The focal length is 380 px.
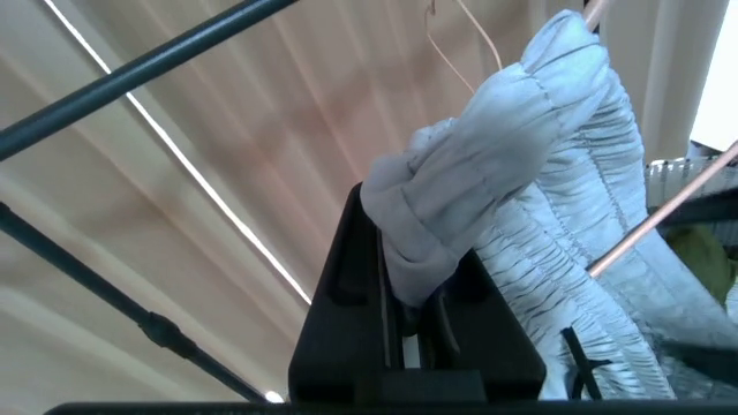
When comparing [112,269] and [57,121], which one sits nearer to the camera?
[57,121]

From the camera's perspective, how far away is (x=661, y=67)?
0.998 metres

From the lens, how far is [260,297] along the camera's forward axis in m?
0.969

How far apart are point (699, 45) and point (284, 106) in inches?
43.89

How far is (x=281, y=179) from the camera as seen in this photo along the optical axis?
2.618 feet

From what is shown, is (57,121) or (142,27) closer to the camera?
(57,121)

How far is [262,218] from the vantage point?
32.93 inches

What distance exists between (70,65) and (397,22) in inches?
20.46

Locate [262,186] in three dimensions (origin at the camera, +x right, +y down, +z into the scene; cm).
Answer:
(-21.4, -4.4, 79.0)

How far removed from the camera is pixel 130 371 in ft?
3.067

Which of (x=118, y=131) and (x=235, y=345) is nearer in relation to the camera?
(x=118, y=131)

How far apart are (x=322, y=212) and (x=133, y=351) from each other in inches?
22.10

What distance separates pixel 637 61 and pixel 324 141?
2.724 ft

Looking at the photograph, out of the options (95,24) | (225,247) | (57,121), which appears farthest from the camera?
(225,247)

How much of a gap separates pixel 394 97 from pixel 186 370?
888 mm

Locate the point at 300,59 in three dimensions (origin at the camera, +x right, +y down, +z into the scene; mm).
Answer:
(-114, -261, 665)

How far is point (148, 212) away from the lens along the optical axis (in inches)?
28.74

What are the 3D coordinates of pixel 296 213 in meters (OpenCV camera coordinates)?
(-0.155, 0.016, 0.865)

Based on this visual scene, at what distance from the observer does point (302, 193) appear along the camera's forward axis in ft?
2.743

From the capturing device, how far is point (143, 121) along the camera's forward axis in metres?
0.631

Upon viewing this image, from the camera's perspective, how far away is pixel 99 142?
0.623m

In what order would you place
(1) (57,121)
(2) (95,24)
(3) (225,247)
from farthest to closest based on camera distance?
(3) (225,247), (2) (95,24), (1) (57,121)

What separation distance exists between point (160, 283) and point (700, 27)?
4.793 feet
